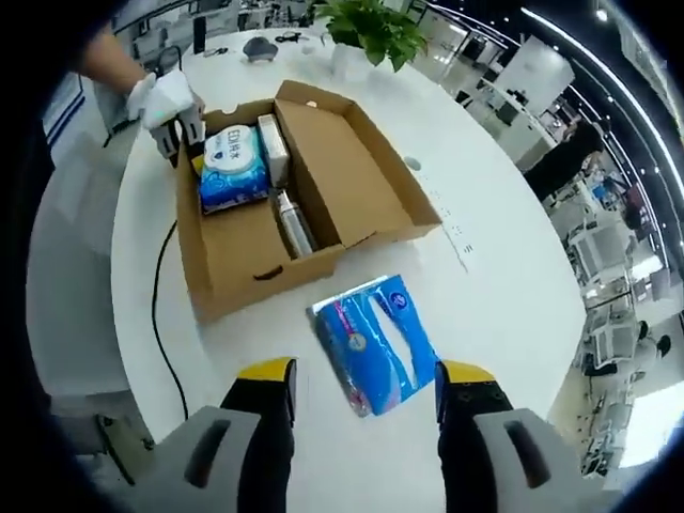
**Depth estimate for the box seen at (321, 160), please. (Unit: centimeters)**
25.6cm

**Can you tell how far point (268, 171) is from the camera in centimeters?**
28.3cm

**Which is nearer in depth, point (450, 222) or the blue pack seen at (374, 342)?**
the blue pack seen at (374, 342)

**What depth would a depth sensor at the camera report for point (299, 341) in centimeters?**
24.8cm

